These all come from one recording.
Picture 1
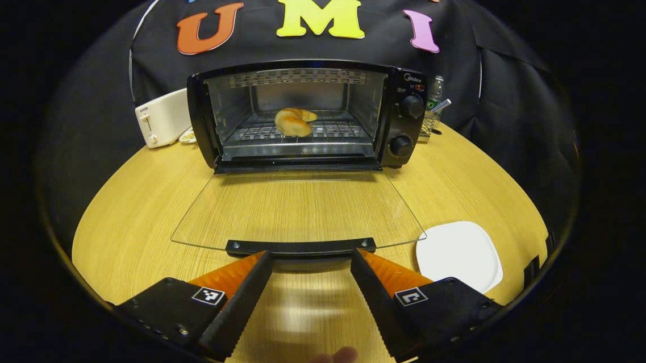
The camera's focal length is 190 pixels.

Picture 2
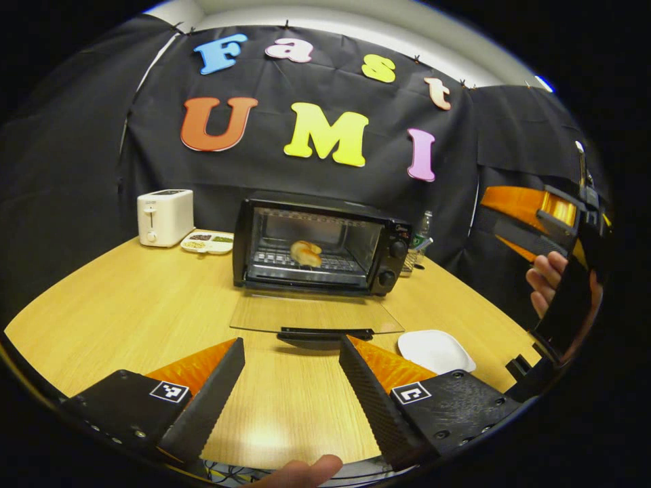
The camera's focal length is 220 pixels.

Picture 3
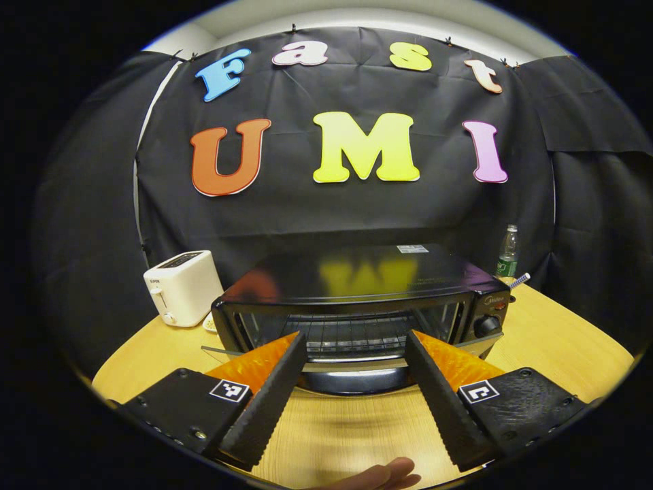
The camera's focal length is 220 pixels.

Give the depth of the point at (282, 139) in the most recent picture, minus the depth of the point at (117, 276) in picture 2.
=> 32.9 cm
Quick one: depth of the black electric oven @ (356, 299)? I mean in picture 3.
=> approximately 18.1 cm
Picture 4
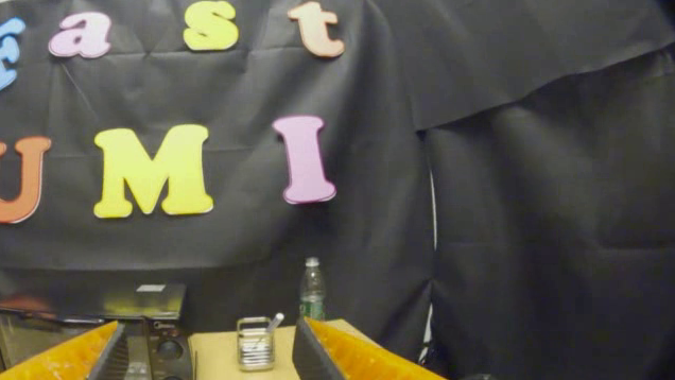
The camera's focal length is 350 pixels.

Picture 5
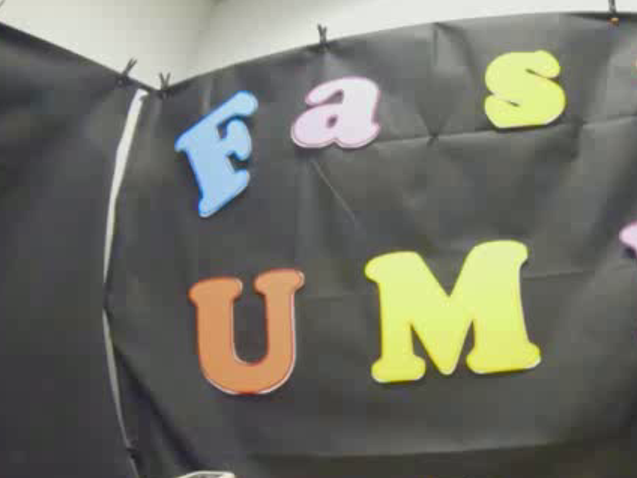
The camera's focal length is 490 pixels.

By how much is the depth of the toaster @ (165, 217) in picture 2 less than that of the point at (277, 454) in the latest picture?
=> 57.8 cm
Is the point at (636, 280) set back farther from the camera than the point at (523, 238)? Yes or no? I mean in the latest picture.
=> no
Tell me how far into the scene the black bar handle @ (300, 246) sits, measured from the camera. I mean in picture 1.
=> approximately 14.4 cm
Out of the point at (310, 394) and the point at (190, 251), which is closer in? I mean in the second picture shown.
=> the point at (310, 394)
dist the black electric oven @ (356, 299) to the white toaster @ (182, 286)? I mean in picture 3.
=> approximately 40.2 cm
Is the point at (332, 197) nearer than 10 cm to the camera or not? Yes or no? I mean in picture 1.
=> no
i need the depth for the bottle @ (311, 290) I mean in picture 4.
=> approximately 76.9 cm
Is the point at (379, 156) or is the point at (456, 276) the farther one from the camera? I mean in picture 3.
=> the point at (379, 156)
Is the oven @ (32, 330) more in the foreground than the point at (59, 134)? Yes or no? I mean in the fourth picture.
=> yes
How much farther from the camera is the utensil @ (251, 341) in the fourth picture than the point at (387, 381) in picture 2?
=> 52.4 cm
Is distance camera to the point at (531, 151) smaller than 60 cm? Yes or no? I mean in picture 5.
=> no
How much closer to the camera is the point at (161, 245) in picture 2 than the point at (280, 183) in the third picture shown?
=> 18.4 cm
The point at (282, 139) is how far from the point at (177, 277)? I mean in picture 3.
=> approximately 53.2 cm
